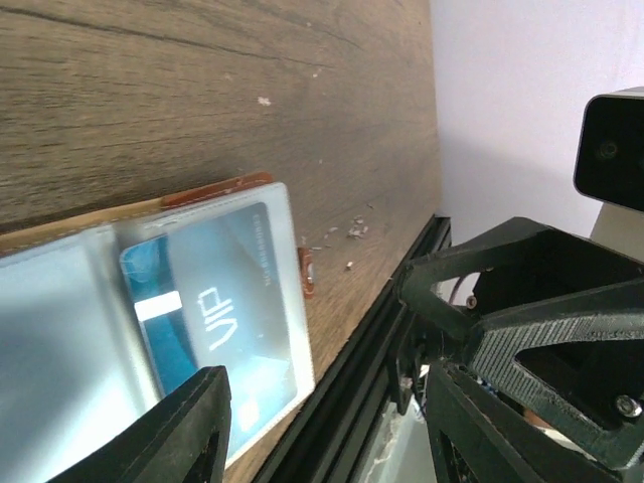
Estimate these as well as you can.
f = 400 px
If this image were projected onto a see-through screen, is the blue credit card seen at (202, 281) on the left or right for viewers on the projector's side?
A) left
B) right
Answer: A
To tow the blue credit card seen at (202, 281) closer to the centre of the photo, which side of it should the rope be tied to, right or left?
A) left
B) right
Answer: B
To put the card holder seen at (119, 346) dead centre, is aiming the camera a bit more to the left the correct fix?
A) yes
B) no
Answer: A
